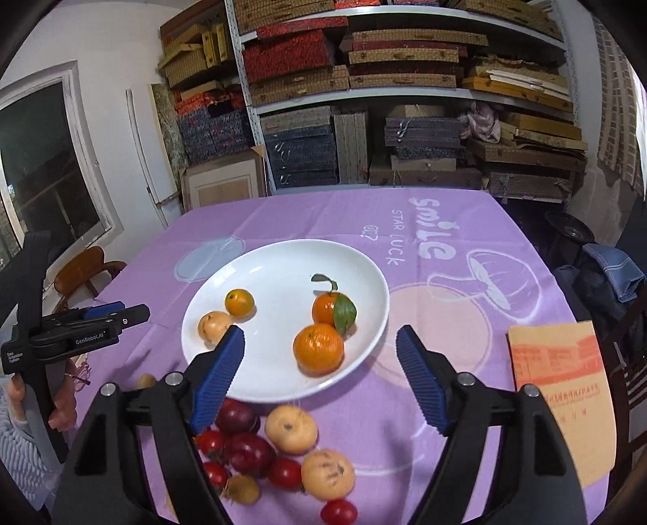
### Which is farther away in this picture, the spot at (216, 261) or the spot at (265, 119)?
the spot at (265, 119)

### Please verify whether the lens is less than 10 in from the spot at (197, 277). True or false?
false

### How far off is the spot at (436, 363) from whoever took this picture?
3.1 in

